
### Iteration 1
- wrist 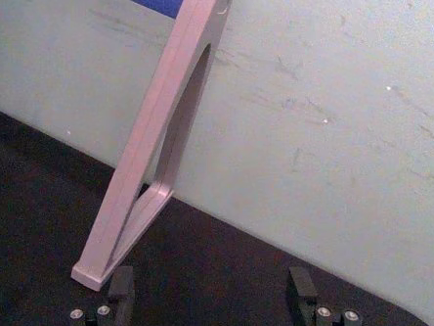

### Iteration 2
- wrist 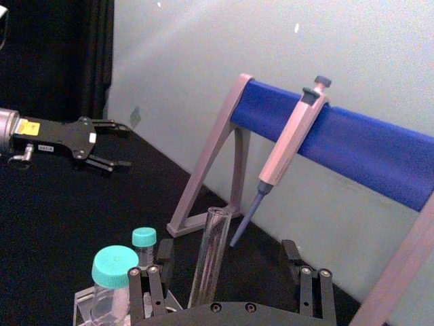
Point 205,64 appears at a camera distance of 0.603 metres.
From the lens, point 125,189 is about 0.536 metres away.
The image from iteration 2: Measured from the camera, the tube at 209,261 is 0.202 metres away.
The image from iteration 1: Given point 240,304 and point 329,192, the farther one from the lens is point 329,192.
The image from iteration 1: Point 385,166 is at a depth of 0.399 metres.
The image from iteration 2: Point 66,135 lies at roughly 0.368 metres from the camera.
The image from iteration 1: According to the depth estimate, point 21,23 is 0.423 metres from the camera.
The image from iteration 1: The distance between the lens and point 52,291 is 0.281 metres.
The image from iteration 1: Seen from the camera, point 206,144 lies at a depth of 0.426 metres.
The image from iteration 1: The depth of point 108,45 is 0.412 metres.
